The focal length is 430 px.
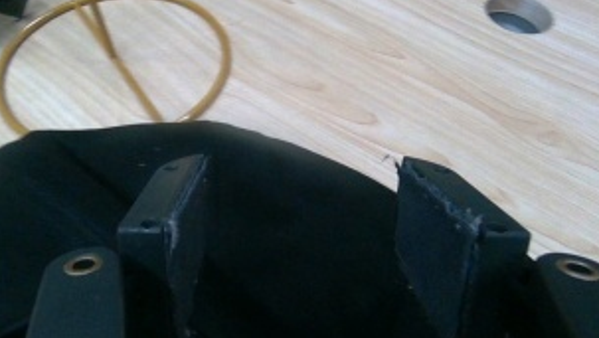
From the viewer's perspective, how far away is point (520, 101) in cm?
29.8

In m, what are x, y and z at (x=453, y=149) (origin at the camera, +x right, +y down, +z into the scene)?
(0.093, -0.012, 0.272)

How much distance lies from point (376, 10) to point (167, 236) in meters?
0.316

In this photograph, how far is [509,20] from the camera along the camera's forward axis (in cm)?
35.2

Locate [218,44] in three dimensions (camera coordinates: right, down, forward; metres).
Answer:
(-0.060, -0.091, 0.311)

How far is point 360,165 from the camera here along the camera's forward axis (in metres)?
0.261

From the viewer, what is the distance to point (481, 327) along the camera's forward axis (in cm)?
8.0

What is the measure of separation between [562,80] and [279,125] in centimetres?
19.9

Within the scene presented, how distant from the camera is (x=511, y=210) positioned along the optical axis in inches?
9.84

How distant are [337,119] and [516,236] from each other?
0.209 meters

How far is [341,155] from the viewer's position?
10.36 inches

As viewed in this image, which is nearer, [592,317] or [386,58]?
[592,317]

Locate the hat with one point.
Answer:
[36,222]

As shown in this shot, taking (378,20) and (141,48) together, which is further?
(378,20)

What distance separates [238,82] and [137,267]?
0.234 metres

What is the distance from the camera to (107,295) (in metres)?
0.059

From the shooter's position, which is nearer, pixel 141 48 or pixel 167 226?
pixel 167 226

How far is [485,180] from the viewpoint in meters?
0.260
